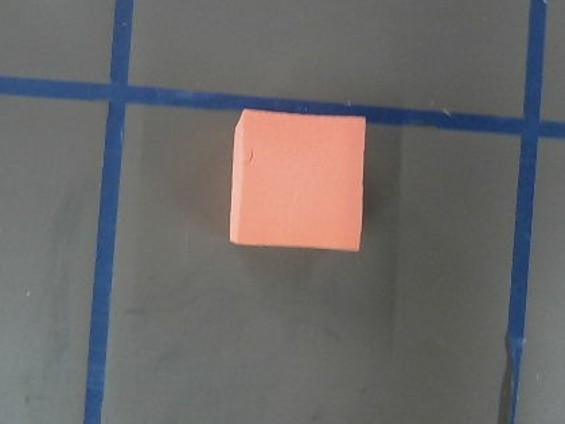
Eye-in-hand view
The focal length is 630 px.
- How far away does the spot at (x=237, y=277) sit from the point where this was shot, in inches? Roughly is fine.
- ~14in.
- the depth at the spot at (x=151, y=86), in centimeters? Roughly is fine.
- ~34cm.
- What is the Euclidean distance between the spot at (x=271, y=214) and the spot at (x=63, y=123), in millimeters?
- ~132mm.
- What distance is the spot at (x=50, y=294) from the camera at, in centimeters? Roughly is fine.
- ~33cm.
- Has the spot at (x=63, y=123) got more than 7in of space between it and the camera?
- Yep.
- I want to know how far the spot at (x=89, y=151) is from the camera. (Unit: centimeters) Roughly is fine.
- ~34cm.
